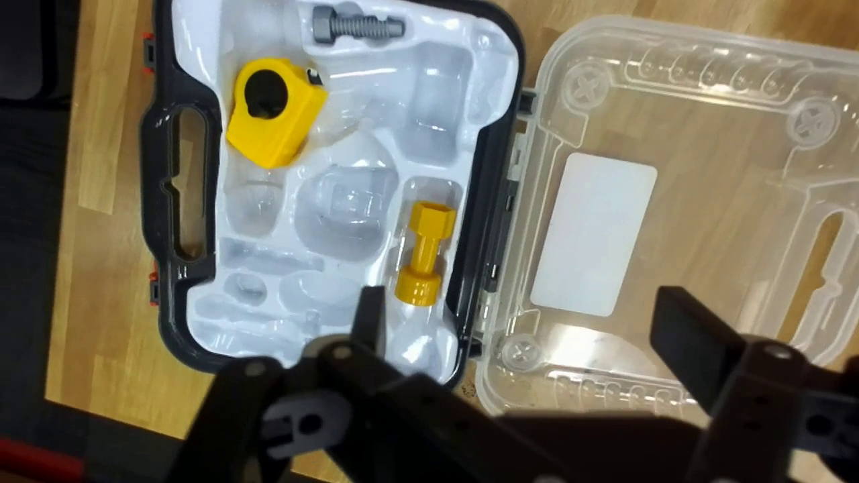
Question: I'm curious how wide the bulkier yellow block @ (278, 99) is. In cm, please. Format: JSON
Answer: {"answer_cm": 4.9}

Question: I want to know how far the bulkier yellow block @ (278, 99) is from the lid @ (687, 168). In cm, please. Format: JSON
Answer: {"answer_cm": 27.7}

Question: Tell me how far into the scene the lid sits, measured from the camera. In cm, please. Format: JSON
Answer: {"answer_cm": 34.3}

